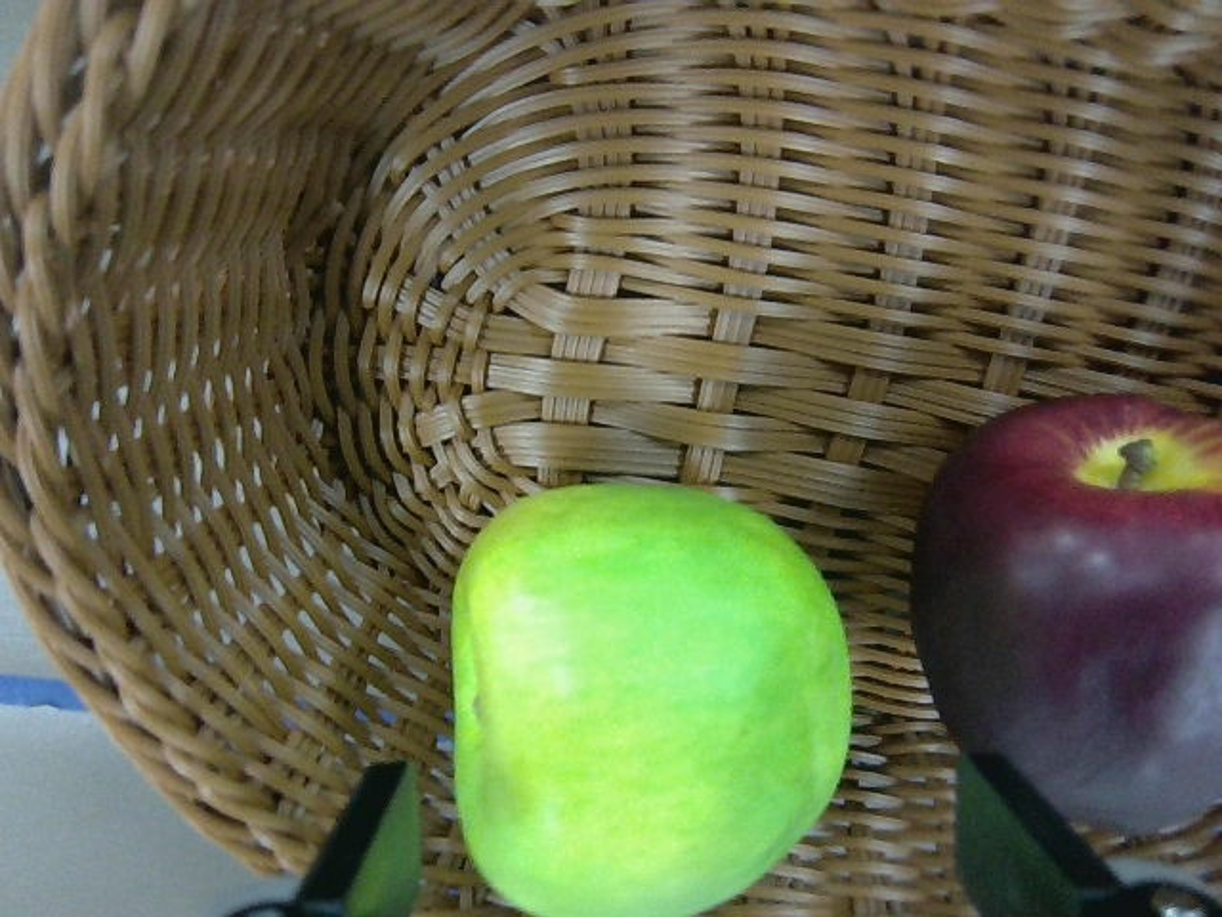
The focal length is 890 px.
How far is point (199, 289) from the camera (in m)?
0.17
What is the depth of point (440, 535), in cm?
21.8
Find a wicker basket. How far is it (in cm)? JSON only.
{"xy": [363, 272], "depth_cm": 19.2}
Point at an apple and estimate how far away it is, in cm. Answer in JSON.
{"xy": [655, 692], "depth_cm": 15.3}
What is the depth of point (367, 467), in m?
0.21
